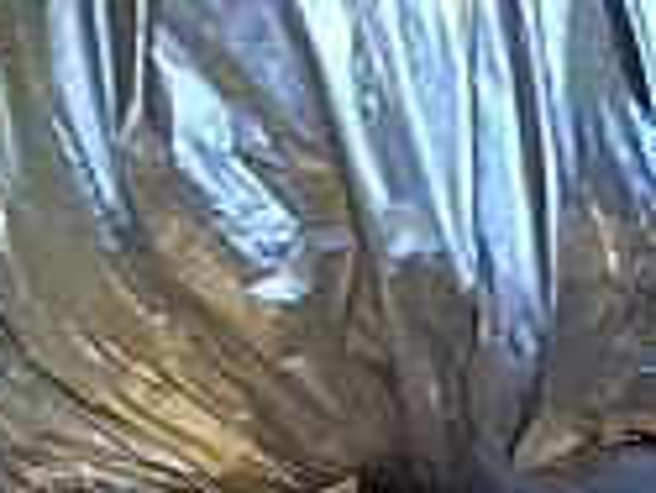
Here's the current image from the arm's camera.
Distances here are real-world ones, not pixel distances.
distance from the point at (364,422) to the point at (490,222) is roughly 6.9cm
Looking through the camera, the point at (469,228) is about 13.5cm away.
The point at (364,422) sits 14.1cm from the camera.
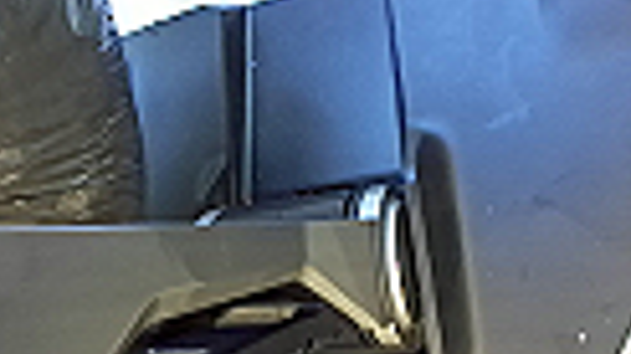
distance from the point at (412,310) to the point at (228,115) is roughly 29.4cm
Looking through the camera, the point at (228,115) is about 52.1cm away.
The point at (223,135) sits 51.6cm from the camera.
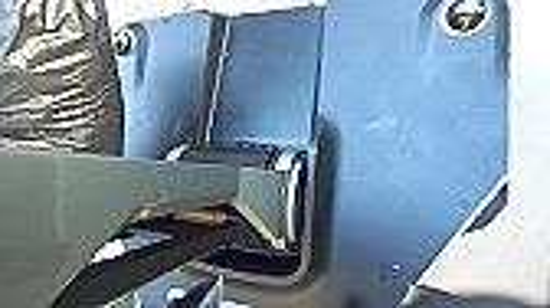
distance from the point at (129,60) to the point at (240,106) is roughly 23.2cm
Looking through the camera, the point at (224,83) is about 50.0cm away.
The point at (240,106) sits 48.6cm from the camera.
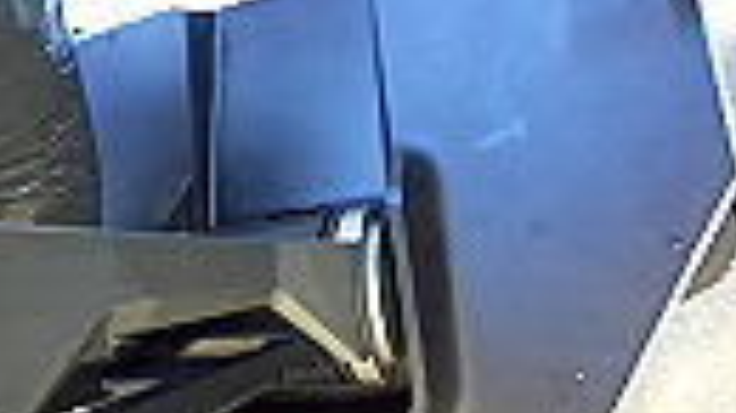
distance from the point at (393,14) to the point at (614,36) is roughly 17.3cm
Looking through the camera, the point at (308,99) is about 49.2cm away.
The point at (682,336) sits 62.6cm from the camera.
